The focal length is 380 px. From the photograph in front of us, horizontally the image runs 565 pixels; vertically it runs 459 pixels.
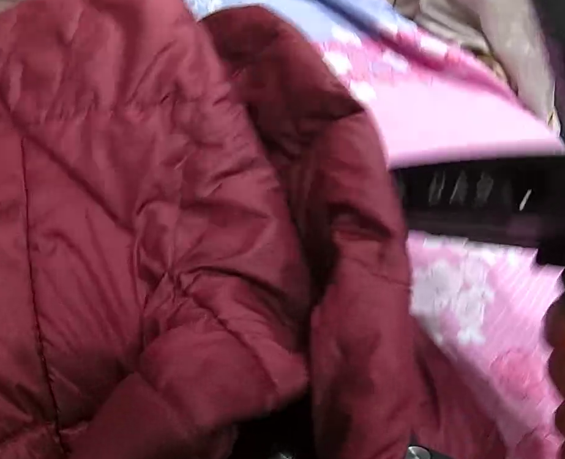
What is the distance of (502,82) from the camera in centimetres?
46.6

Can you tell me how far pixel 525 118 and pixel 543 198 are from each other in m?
0.495

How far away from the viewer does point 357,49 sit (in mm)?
459

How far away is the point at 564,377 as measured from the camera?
90mm

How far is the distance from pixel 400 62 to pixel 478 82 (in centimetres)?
12.3

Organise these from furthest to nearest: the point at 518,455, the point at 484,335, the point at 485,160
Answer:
the point at 484,335, the point at 518,455, the point at 485,160

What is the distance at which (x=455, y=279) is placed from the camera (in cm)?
23.1

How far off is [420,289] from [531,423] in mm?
109

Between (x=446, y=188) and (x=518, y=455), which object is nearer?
(x=446, y=188)

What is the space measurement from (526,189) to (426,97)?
0.394 meters

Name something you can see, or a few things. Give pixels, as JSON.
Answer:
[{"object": "dark red quilted jacket", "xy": [105, 229]}]

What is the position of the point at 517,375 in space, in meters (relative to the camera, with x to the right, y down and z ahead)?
(0.139, 0.085, 0.181)

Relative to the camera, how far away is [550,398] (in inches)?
6.65

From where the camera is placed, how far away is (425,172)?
3.83 inches

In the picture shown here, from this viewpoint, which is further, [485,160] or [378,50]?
[378,50]

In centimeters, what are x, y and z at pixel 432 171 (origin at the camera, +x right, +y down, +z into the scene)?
(4.0, -1.7, 9.6)

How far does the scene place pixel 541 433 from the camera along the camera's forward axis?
0.151 meters

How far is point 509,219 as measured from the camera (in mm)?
81
